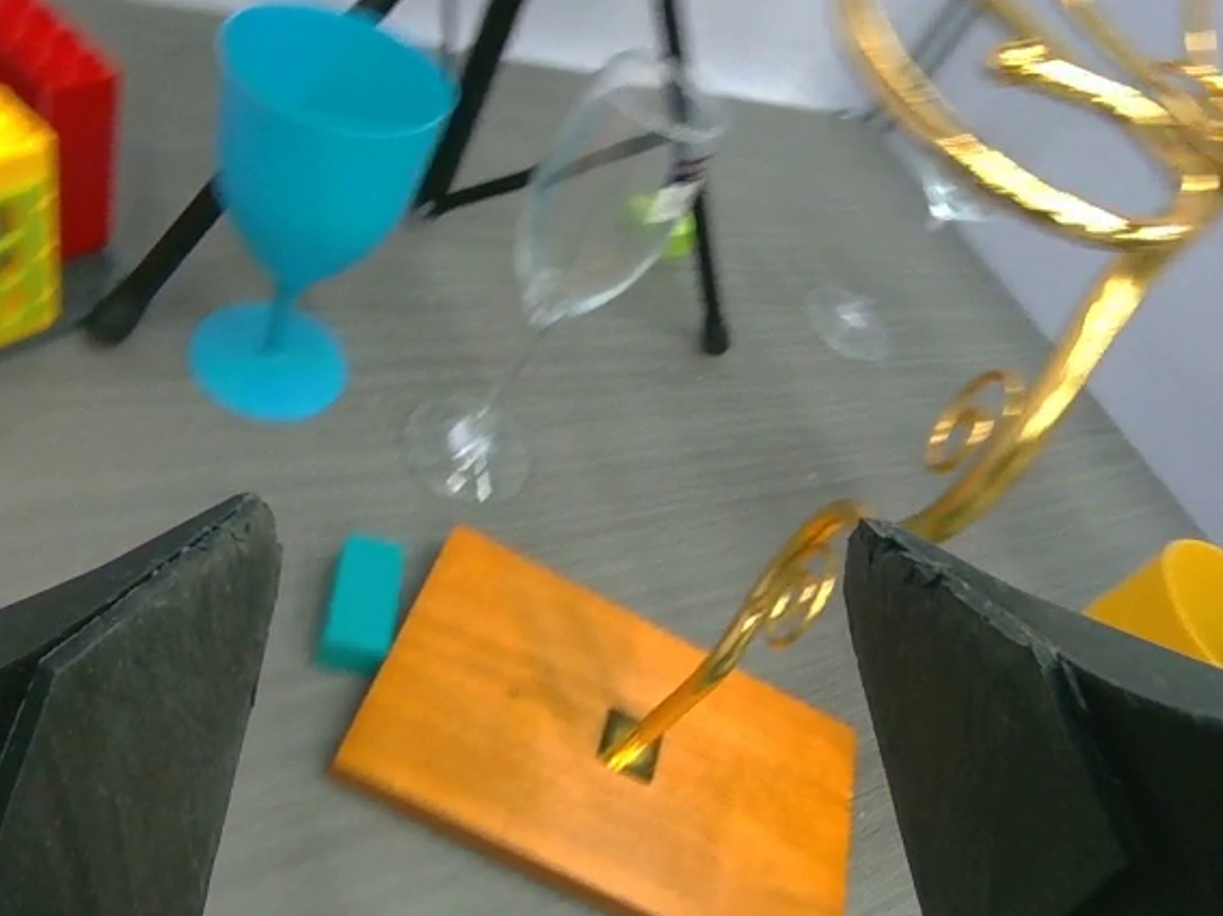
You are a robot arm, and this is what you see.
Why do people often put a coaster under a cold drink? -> A coaster keeps moisture from the drink from marking the table.
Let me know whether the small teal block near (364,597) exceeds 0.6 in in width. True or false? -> true
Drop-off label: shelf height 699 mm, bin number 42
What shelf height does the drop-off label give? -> 699 mm
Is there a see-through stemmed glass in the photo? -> Yes, a clear stemmed glass is standing on the grey surface.
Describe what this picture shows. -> Two dark gripper fingers frame a curly gold stand on a wooden base, with a blue goblet, a clear stemmed glass, a teal block and other colorful items on a grey surface.
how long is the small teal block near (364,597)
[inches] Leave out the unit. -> 2.2
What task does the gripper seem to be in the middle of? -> It seems to be reaching around or handling a gold wire stand with a wooden base.
